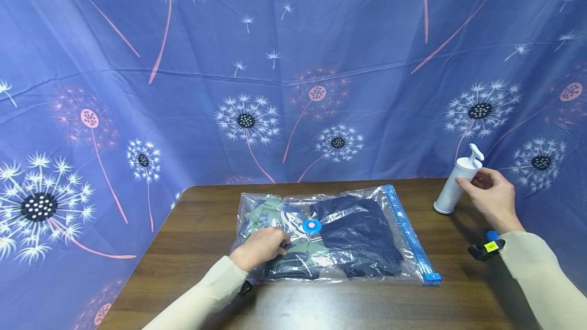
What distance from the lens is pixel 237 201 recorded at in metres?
0.73

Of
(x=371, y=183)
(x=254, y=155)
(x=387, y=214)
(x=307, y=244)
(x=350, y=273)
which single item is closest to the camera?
(x=350, y=273)

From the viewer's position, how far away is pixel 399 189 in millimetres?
712

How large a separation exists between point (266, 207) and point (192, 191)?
0.33 meters

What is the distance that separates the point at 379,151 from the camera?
668 millimetres

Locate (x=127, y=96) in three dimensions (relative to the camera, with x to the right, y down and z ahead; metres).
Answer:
(-0.409, -0.193, 0.542)

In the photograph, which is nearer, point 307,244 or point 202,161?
point 307,244

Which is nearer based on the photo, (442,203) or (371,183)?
(442,203)

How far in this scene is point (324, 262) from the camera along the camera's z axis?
0.51 m

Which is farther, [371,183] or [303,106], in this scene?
[371,183]

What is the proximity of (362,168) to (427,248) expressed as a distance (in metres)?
0.31

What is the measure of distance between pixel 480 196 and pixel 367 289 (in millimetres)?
331

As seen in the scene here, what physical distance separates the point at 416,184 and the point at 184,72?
777mm

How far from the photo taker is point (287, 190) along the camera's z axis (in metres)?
0.75

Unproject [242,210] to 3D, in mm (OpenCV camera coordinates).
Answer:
(-142, 156, 658)

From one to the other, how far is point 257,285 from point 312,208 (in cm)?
26.9

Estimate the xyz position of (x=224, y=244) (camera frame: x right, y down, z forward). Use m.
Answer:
(-0.177, 0.247, 0.596)

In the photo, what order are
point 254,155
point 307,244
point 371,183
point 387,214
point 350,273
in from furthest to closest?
point 371,183 → point 254,155 → point 387,214 → point 307,244 → point 350,273

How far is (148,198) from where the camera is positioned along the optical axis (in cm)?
60.6

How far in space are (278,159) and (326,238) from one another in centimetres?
30.4

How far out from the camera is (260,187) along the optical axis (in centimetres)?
77.7

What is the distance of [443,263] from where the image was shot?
0.50 metres

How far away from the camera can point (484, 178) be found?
0.50m
